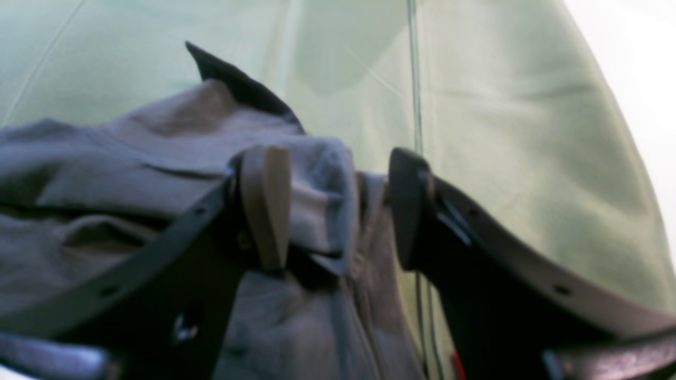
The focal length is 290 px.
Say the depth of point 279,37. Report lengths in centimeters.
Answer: 29.9
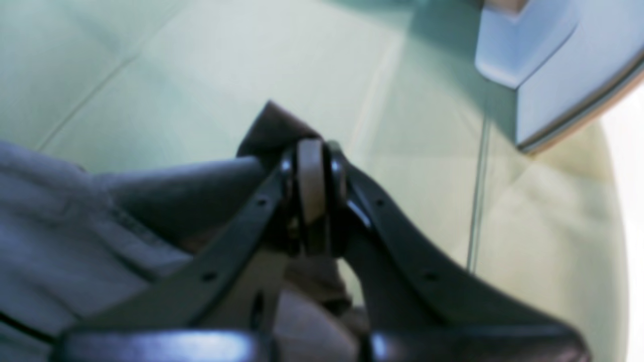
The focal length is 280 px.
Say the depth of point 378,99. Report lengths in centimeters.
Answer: 30.8
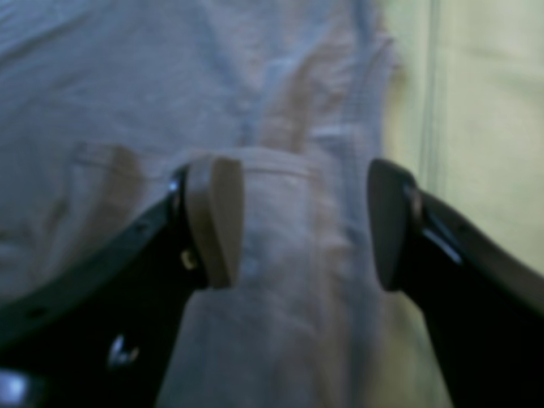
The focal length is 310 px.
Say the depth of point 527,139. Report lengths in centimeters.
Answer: 20.0
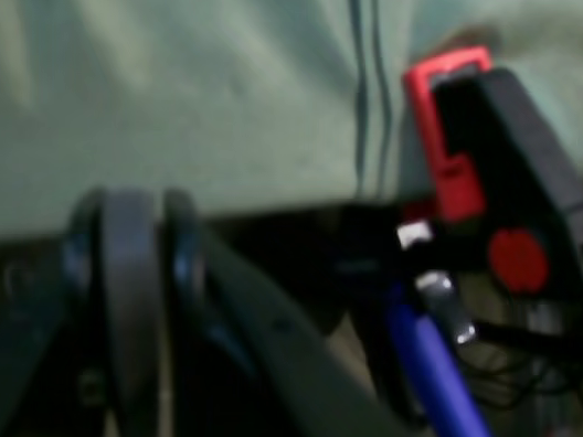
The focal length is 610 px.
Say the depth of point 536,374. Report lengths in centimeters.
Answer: 114.8
